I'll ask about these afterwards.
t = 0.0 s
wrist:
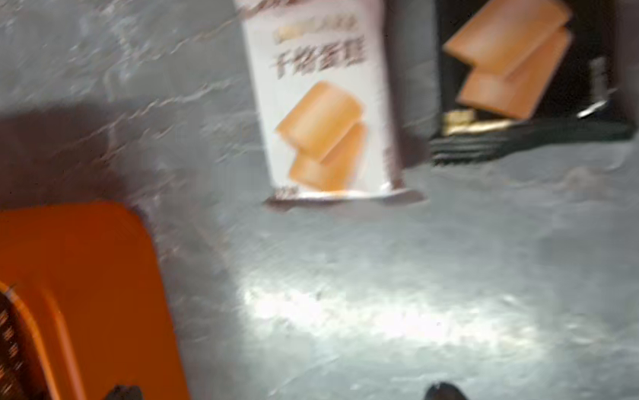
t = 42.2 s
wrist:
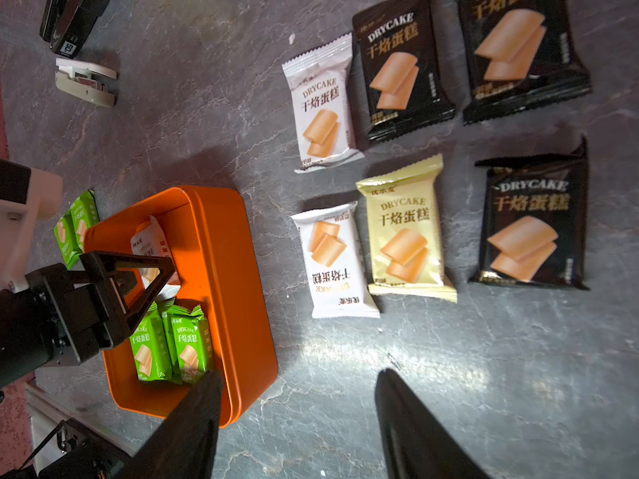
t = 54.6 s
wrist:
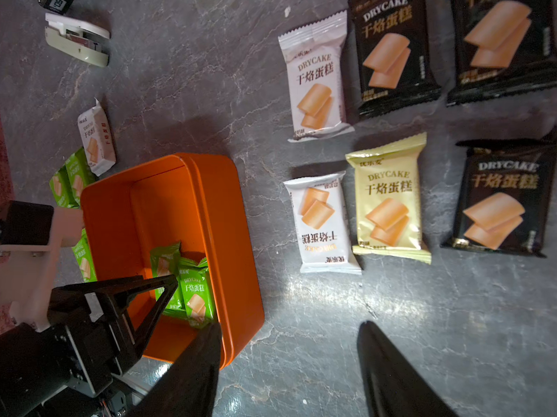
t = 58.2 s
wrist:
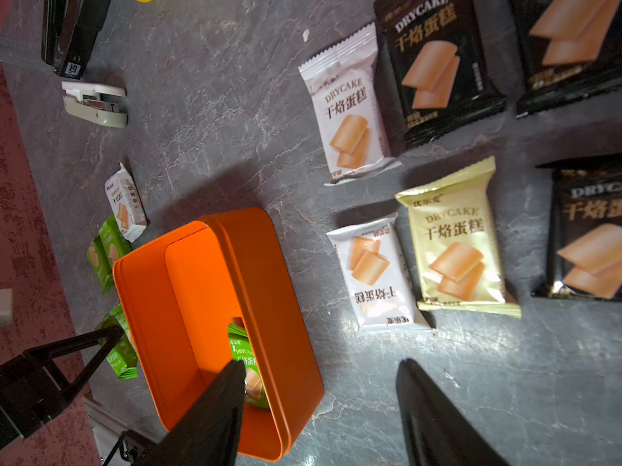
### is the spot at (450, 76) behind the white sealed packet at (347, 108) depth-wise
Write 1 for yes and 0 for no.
0

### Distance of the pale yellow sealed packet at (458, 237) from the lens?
151mm

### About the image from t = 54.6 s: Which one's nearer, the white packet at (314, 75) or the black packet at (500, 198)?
the black packet

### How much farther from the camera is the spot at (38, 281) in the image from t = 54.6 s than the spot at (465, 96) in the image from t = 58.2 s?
51mm

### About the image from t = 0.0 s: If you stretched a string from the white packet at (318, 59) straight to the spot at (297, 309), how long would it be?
93mm

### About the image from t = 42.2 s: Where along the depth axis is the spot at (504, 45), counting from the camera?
154mm

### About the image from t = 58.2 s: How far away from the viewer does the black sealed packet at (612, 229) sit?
116mm

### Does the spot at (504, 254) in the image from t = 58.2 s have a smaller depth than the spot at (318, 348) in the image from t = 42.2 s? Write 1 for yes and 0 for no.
1

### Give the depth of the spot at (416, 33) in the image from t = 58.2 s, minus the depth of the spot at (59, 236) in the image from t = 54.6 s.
-57mm

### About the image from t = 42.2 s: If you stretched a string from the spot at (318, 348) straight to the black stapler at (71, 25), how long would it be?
476mm

